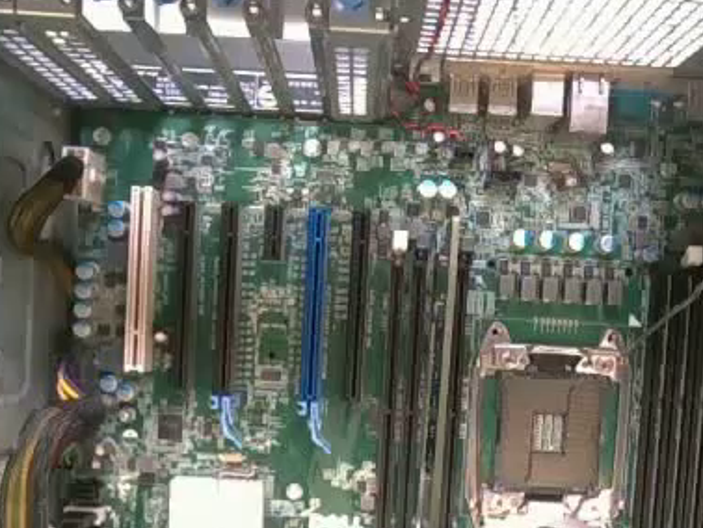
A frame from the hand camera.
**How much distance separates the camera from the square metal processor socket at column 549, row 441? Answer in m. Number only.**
0.35

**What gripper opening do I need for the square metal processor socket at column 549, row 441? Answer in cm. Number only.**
5

